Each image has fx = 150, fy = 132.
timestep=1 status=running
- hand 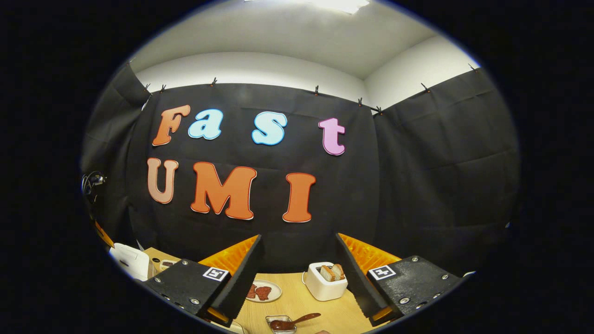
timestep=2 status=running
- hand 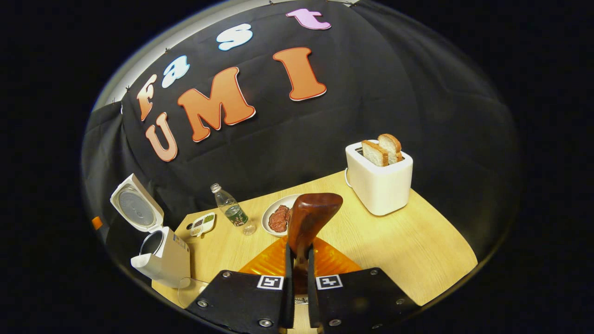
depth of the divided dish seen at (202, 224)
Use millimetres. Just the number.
574
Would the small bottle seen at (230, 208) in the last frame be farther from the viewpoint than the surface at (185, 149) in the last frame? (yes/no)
no
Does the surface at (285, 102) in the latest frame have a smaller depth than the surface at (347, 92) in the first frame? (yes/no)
yes
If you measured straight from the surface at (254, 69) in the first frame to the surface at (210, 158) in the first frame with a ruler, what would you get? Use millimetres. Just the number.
1506
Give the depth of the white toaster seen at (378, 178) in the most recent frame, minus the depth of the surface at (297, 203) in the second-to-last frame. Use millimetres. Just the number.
-494
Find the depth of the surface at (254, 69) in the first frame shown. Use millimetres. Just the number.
1395
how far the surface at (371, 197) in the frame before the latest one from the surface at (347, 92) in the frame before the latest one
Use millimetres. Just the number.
1615
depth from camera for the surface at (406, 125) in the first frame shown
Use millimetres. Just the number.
770
